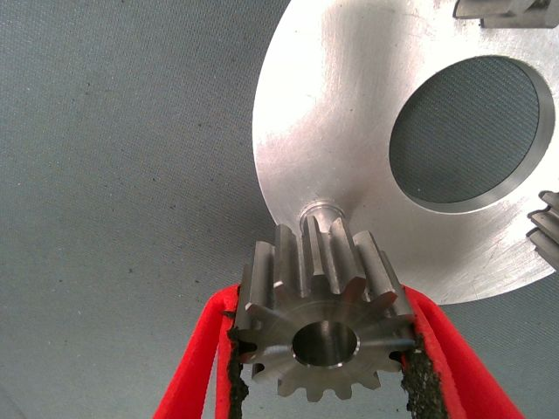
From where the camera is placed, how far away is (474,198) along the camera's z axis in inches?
4.91

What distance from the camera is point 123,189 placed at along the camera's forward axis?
0.407 feet

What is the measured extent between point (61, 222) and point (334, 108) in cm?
11.1

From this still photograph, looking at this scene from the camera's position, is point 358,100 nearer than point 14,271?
Yes

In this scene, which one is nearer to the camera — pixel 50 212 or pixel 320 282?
pixel 320 282

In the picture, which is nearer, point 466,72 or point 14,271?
point 466,72

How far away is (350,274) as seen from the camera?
0.234ft

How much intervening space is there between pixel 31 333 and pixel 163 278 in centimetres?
7.7

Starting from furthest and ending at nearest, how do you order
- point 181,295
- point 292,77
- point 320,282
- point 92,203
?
1. point 181,295
2. point 92,203
3. point 292,77
4. point 320,282

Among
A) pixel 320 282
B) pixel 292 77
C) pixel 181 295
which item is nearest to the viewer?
pixel 320 282

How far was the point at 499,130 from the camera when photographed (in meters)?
0.113

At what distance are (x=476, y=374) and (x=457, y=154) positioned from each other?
77 millimetres

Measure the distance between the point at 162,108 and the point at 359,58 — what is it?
6.4 centimetres

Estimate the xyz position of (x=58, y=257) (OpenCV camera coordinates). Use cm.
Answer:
(-9.3, 1.8, 13.9)

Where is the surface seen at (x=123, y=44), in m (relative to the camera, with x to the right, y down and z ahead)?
(-0.049, -0.051, 0.102)

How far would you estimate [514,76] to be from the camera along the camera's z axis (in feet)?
0.347

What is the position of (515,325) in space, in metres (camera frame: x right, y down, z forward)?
(0.107, 0.052, 0.157)

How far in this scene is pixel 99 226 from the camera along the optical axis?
0.132 m

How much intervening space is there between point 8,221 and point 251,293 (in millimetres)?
116

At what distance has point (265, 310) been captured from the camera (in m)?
0.073

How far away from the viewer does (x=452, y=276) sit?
13.4 centimetres

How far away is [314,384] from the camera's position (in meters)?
0.083

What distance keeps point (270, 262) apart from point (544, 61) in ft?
0.319
